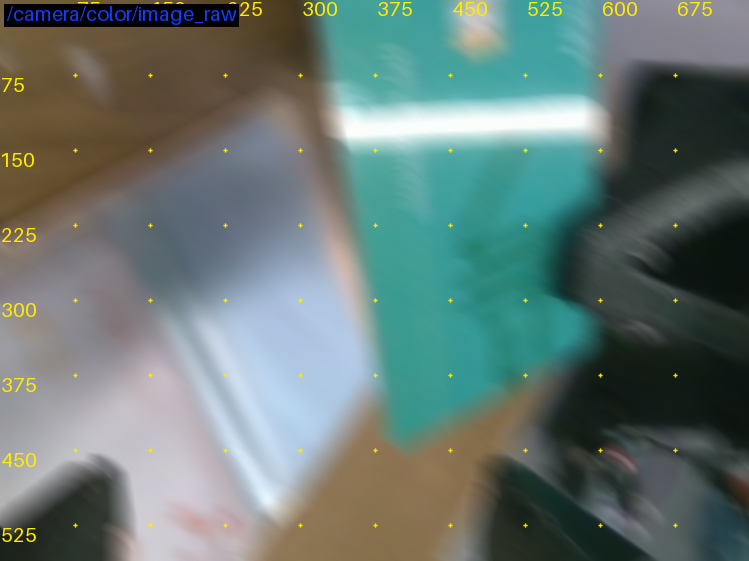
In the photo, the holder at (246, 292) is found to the left of the gripper.
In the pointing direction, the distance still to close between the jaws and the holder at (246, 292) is 10 cm.
